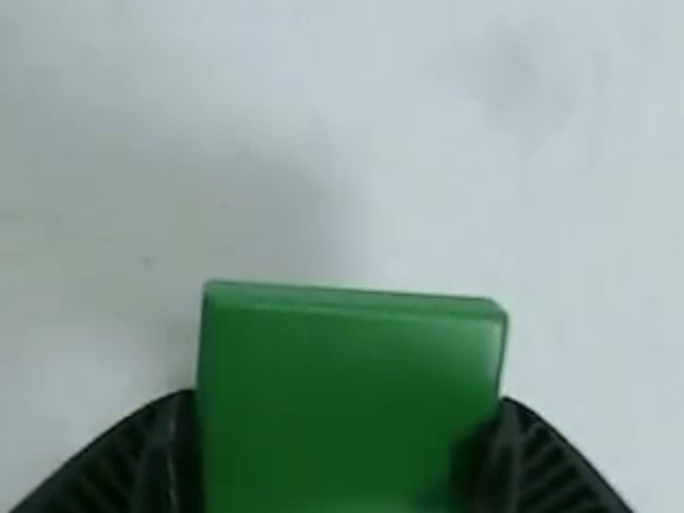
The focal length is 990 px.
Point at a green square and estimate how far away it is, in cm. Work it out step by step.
Location: (338, 397)
Endpoints: (203, 429), (454, 445)
Size in pixels = √((454 - 203)² + (445 - 429)²) = 252 px
Physical size ≈ 3.1 cm
Depth = focal length × physical size / size in pixels = 990 × 3.1 / 252 = 12.2 cm
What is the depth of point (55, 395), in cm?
15.3
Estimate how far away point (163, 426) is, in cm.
11.3
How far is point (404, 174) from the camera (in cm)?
13.8
